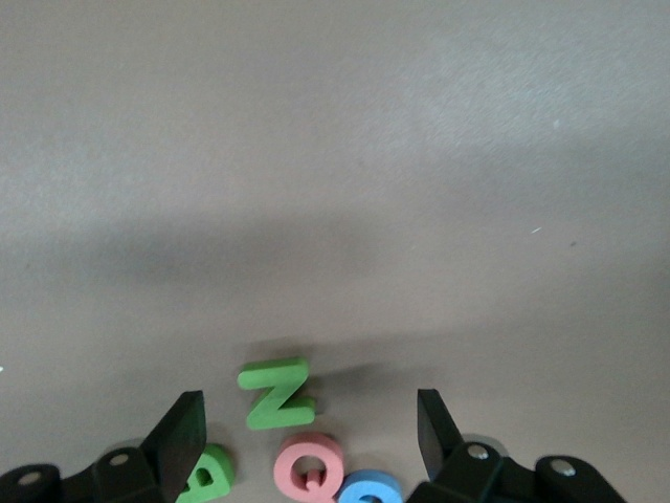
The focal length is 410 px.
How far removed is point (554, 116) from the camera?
16.9 cm

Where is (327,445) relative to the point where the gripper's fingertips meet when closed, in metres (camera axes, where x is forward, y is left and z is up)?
(0.025, -0.006, -0.031)

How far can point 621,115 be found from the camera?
0.169m

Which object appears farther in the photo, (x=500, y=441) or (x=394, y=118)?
(x=500, y=441)

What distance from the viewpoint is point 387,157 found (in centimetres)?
17.3

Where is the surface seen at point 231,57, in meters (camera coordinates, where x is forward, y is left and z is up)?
(0.167, 0.044, 0.081)

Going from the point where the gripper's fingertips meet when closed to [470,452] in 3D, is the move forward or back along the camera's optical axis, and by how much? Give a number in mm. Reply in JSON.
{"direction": "back", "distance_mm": 58}

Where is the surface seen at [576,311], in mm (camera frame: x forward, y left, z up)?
(183, -109, -27)

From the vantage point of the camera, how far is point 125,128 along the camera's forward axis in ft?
0.563

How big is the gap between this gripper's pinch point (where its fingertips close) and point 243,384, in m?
0.038

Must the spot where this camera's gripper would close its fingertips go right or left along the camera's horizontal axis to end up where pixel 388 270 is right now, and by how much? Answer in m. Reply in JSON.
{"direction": "right", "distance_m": 0.034}

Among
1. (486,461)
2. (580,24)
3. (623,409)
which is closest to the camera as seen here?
(486,461)

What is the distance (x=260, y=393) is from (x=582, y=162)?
0.581 ft

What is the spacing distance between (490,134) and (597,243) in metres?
0.068

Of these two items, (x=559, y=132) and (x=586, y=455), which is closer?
(x=559, y=132)

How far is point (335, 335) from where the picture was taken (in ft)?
0.610

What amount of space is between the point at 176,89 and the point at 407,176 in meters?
0.104

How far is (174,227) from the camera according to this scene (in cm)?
17.8

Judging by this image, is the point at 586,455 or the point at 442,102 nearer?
the point at 442,102

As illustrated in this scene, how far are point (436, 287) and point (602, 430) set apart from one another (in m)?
0.108

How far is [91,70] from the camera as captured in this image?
16.8 centimetres

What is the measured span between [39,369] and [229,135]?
143 mm

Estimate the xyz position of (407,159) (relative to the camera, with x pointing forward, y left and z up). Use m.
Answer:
(0.173, -0.030, 0.040)

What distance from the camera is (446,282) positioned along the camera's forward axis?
0.181 meters

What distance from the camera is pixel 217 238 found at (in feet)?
0.587

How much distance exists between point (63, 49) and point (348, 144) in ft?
0.409

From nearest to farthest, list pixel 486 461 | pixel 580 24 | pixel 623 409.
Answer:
pixel 486 461 < pixel 580 24 < pixel 623 409
